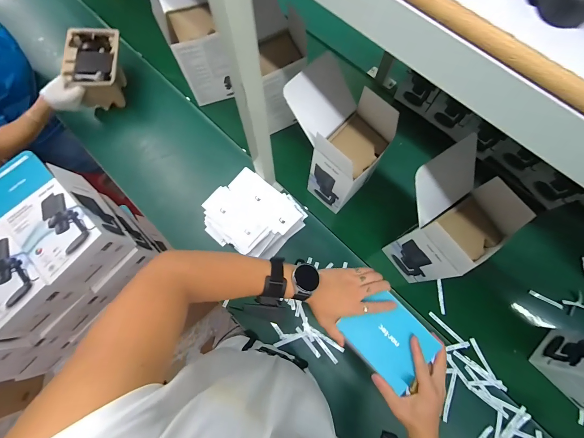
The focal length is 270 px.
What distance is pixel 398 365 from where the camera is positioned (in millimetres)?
450

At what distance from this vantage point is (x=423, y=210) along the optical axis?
1.656 feet

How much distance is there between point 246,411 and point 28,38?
1425mm

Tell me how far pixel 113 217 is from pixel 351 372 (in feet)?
2.400

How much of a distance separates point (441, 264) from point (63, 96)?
1065 millimetres

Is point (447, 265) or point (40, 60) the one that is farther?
point (40, 60)

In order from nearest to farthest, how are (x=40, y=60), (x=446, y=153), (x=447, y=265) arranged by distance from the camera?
(x=446, y=153), (x=447, y=265), (x=40, y=60)

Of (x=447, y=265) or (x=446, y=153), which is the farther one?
(x=447, y=265)

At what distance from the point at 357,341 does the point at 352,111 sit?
0.484 metres

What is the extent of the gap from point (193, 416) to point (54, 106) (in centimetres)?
92.6

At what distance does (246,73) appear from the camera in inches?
16.04

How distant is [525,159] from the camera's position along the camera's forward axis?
8.44 inches

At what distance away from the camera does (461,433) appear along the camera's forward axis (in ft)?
2.007

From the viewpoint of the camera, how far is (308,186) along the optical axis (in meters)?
0.784

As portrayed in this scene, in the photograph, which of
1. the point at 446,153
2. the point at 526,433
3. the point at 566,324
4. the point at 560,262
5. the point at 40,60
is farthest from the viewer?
the point at 40,60

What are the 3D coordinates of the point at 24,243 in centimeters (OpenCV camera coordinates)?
(-61.2, 5.6, 61.4)

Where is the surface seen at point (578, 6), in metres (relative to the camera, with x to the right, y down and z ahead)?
(0.181, -0.134, 0.169)

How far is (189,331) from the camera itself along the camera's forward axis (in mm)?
1322

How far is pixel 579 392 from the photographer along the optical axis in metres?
0.578

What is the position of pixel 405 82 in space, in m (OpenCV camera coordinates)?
(0.355, -0.426, 0.834)

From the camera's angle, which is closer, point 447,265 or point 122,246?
point 447,265

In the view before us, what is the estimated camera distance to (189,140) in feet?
2.790

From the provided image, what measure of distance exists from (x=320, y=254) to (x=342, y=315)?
29.7cm
